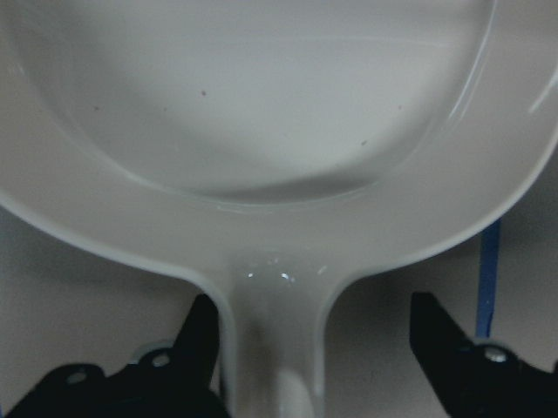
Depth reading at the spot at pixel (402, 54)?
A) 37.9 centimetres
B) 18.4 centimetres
B)
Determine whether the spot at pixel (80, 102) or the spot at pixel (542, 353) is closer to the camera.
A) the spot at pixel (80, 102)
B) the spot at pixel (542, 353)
A)
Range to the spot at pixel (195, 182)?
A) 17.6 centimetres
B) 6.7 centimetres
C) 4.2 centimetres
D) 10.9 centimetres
A)
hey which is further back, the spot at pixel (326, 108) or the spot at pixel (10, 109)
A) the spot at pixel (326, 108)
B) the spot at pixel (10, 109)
A)
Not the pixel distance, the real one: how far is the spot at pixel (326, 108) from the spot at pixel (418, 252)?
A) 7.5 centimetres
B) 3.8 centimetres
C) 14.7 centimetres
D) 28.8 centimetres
A)
